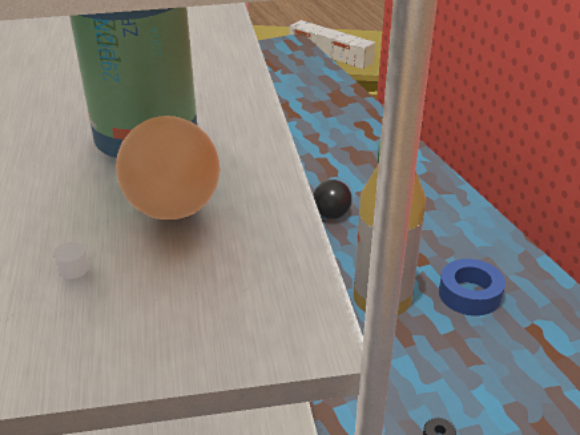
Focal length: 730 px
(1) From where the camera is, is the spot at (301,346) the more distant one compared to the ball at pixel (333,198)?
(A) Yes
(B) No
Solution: B
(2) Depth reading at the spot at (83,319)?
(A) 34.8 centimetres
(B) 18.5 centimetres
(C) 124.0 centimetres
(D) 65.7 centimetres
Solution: A
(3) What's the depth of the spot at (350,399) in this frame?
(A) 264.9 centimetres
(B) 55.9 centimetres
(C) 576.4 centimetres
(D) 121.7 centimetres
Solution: B
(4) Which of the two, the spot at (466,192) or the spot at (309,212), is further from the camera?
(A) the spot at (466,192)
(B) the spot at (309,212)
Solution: A
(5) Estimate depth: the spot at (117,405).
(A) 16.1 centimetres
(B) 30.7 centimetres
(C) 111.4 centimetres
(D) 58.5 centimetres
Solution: B
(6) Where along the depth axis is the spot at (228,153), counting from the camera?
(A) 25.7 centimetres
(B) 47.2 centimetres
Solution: B
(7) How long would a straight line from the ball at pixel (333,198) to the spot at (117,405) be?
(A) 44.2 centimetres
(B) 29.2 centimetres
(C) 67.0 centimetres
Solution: A
